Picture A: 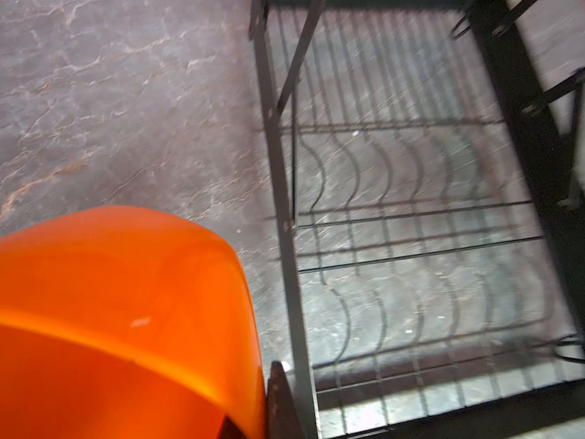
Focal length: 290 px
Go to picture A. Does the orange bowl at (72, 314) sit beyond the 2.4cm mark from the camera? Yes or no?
Yes.
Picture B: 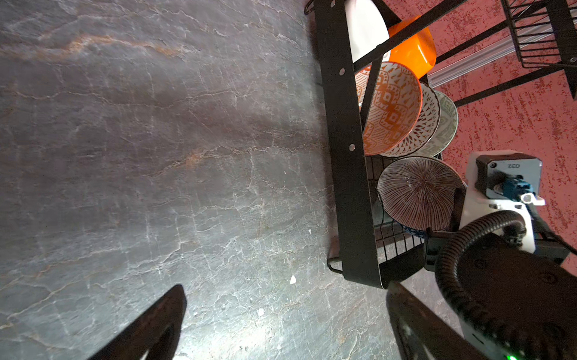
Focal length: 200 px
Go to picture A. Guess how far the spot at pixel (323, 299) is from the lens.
About 28.5cm from the camera.
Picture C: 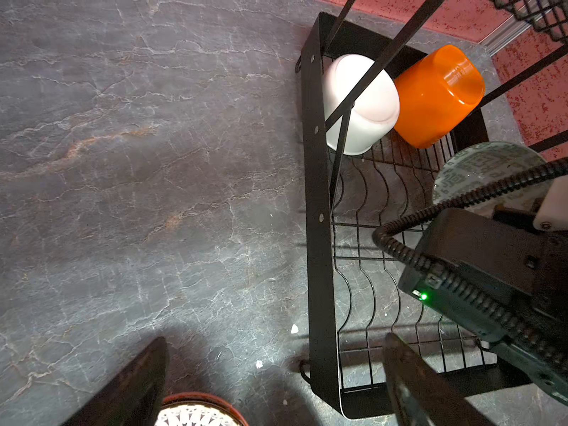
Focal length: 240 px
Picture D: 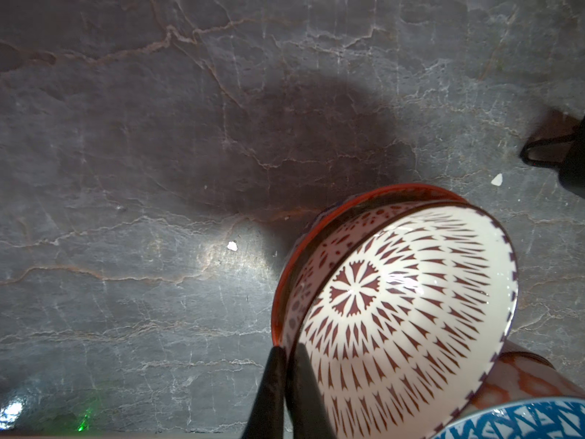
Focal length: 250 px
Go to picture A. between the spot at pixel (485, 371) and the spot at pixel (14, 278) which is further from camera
The spot at pixel (485, 371), by depth.
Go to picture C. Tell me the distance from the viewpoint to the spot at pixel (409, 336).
I'd say 31.3cm.
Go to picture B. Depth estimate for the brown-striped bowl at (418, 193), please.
Depth: 33.4cm.
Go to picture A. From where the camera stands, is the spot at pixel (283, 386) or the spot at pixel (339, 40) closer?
Pretty sure it's the spot at pixel (283, 386).
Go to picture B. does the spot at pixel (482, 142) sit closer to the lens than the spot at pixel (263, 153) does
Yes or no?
No.
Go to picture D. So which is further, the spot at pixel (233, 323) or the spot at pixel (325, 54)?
The spot at pixel (233, 323), it's more distant.
